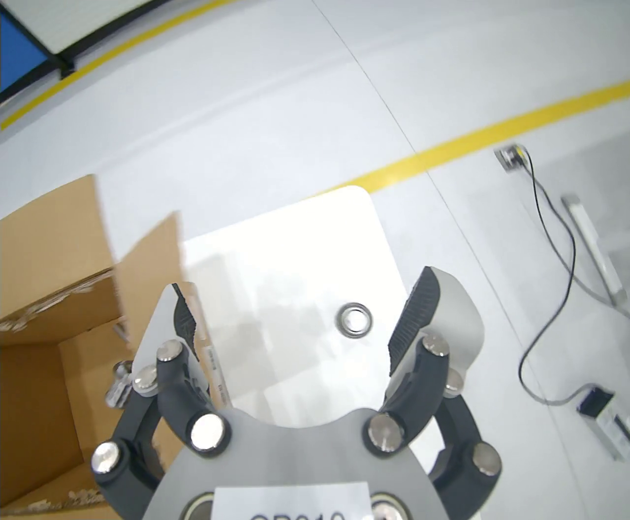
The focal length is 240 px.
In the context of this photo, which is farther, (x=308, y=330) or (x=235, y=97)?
(x=235, y=97)

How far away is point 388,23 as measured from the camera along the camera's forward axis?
46.66 inches

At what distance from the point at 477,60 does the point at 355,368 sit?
62.69 inches

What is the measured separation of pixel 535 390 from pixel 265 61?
1906 millimetres

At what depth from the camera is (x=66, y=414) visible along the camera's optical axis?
0.371 m

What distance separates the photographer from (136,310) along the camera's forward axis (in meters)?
0.217

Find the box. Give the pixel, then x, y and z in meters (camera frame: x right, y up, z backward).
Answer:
[49,246], at (-0.296, 0.017, -0.252)

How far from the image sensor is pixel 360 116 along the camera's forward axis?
3.578ft

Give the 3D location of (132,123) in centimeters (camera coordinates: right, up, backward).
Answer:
(-99.1, 76.6, -125.4)

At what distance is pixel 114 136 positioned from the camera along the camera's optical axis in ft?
4.115

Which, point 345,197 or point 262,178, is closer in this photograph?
point 345,197

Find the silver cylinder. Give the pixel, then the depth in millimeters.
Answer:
(115, 386), 349 millimeters

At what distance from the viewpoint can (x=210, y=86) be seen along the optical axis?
4.053ft

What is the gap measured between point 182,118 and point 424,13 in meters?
1.470

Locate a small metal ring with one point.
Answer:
(354, 320)

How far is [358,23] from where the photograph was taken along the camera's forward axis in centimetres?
120.6

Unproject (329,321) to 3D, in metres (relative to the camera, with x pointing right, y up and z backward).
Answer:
(0.032, -0.099, -0.374)

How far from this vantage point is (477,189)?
950 mm

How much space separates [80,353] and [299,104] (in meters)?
1.253

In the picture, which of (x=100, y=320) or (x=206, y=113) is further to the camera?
(x=206, y=113)
